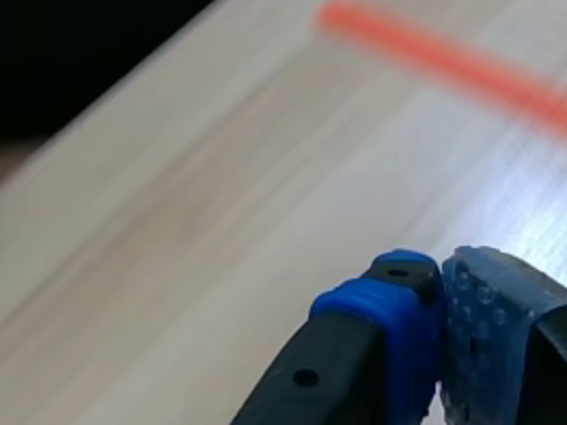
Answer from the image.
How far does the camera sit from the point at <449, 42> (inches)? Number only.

16

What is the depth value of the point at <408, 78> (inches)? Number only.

16

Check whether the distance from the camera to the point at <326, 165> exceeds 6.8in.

yes

